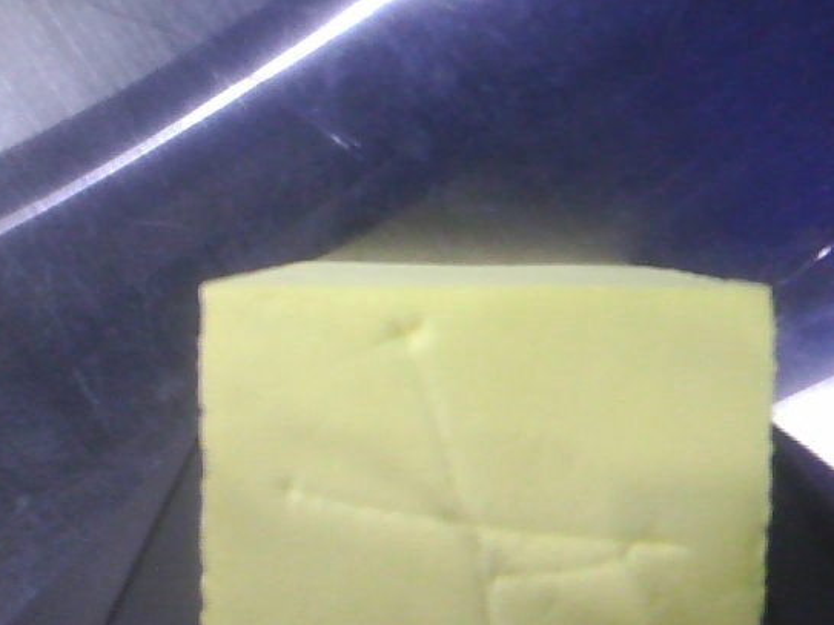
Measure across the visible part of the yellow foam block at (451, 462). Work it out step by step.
True size ≈ 5.1 cm
Edge pixels: (206, 462), (767, 462)
Size in pixels = 767 − 206 = 561 px
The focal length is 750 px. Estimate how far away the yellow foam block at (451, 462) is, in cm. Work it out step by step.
Depth = focal length × true size / size in pixels = 750 × 5.1 / 561 = 6.8 cm
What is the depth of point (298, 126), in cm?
13.5
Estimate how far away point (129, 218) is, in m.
0.136
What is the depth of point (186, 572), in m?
0.078
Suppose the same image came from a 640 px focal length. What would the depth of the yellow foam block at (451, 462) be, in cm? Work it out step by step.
Depth = focal length × true size / size in pixels = 640 × 5.1 / 561 = 5.8 cm
